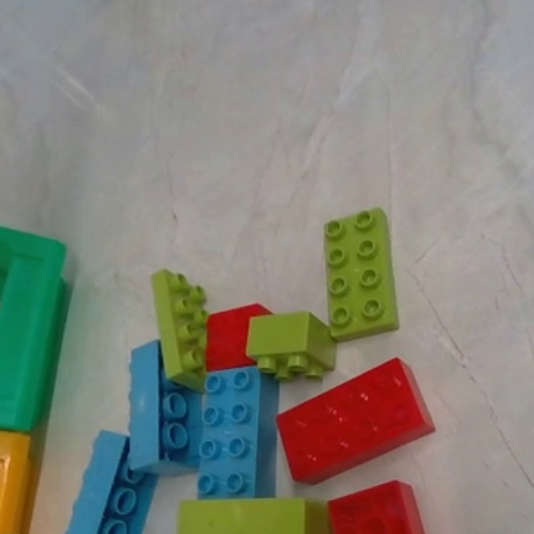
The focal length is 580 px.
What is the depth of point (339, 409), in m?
0.253
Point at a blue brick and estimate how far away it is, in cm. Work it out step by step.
Position in the image: (111, 508)
Edge pixels: (80, 493), (147, 514)
Apparent size = √((147 - 80)² + (514 - 493)²) = 70 px
True size ≈ 3.6 cm
Depth = focal length × true size / apparent size = 580 × 3.6 / 70 = 29.8 cm
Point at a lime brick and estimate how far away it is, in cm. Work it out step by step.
Position in the image: (359, 272)
Edge pixels: (327, 278), (392, 271)
Apparent size = √((392 - 327)² + (278 - 271)²) = 65 px
True size ≈ 3.2 cm
Depth = focal length × true size / apparent size = 580 × 3.2 / 65 = 28.6 cm
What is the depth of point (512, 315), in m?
0.252
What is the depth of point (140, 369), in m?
0.293
